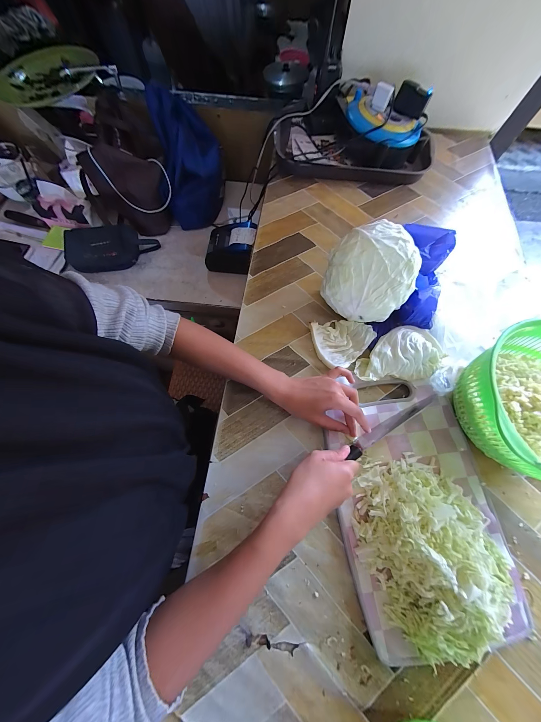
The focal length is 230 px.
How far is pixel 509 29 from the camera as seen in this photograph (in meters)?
0.50

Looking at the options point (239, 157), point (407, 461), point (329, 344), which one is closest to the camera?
point (407, 461)

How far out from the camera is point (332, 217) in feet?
1.74

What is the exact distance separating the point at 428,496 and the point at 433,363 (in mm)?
201

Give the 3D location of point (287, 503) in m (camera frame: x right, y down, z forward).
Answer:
(0.019, 0.157, 0.255)

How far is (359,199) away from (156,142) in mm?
581

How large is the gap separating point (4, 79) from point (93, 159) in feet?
1.29

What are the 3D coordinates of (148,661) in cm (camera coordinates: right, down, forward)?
(-10.8, 26.4, 20.3)

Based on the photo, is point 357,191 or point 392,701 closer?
point 392,701

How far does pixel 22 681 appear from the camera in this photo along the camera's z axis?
12.0cm

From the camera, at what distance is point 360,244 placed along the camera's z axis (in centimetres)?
34.7

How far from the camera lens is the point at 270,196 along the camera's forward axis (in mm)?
534

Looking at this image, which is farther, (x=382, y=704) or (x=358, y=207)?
(x=358, y=207)

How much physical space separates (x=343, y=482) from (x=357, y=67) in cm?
89.0

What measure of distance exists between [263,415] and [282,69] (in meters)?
2.37

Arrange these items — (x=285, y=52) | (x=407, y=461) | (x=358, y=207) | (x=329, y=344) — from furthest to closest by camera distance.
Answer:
(x=285, y=52)
(x=358, y=207)
(x=329, y=344)
(x=407, y=461)

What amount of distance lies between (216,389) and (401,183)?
735mm

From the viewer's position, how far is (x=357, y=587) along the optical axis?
0.30 meters

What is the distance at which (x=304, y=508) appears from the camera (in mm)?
253

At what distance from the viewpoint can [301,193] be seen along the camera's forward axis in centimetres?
54.3

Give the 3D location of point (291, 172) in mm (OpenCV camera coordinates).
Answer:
(50, -456, 557)

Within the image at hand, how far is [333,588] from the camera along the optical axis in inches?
11.87

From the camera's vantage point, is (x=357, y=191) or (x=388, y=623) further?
(x=357, y=191)
